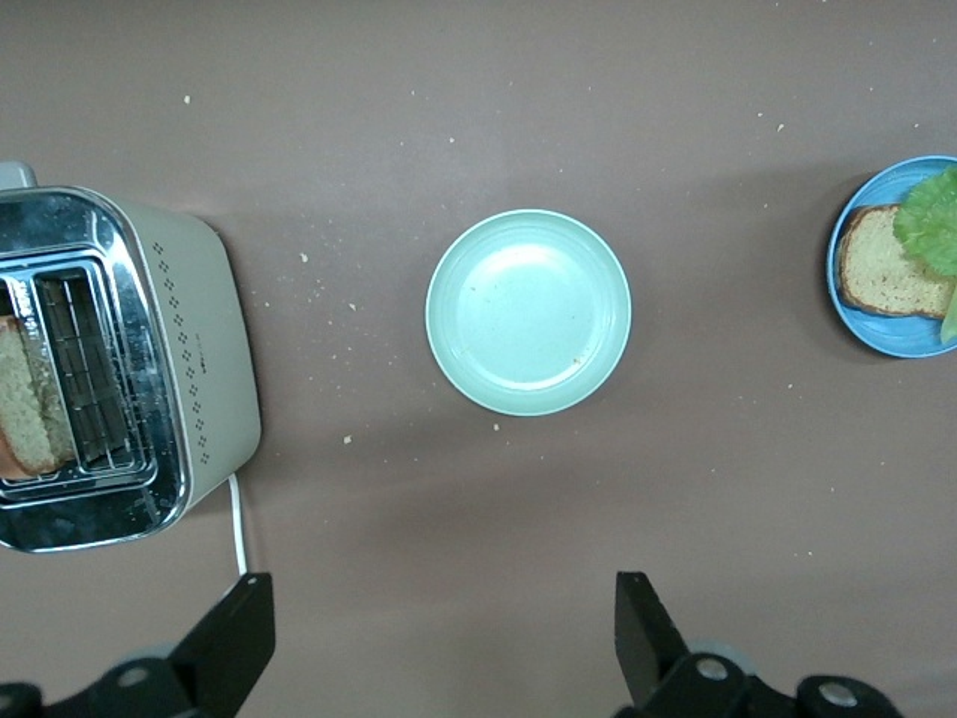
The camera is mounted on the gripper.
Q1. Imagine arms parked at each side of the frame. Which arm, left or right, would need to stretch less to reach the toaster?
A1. left

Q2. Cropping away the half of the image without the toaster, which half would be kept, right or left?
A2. left

